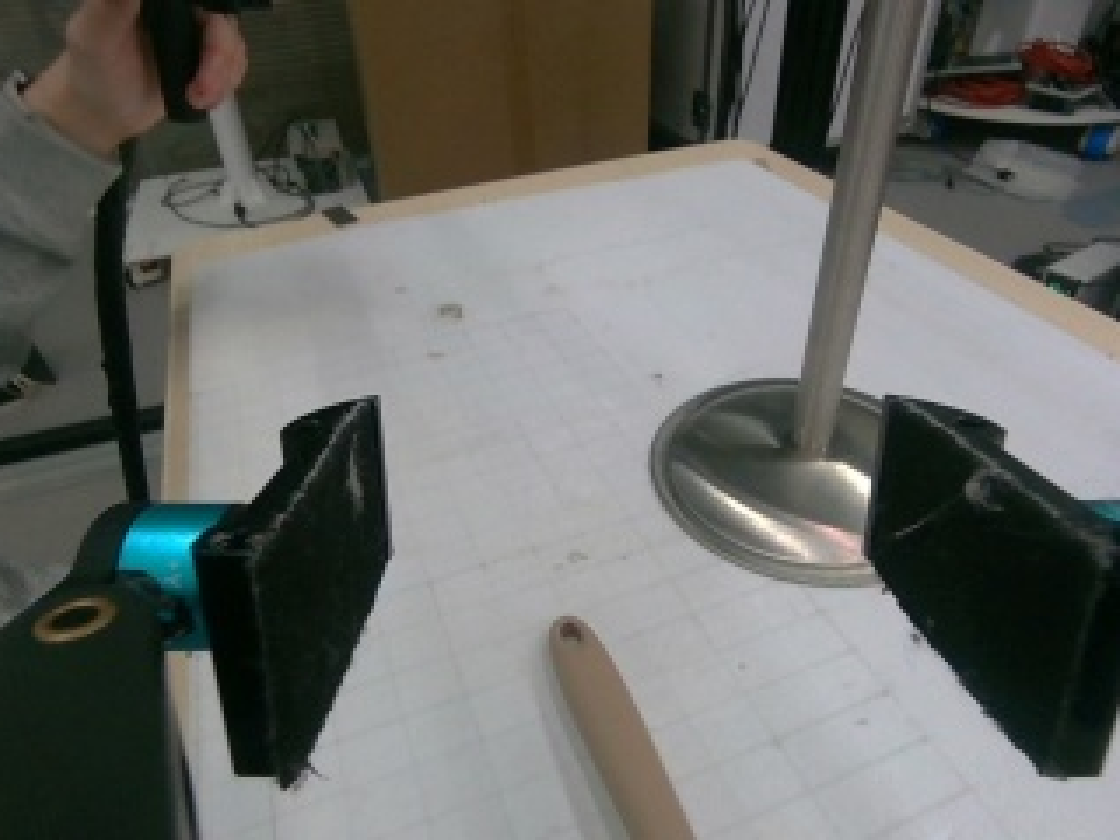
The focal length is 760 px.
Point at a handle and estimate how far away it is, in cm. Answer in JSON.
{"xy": [603, 708], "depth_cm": 25.7}
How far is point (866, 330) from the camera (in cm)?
47.1
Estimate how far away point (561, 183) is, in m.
0.710
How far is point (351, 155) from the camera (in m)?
2.476
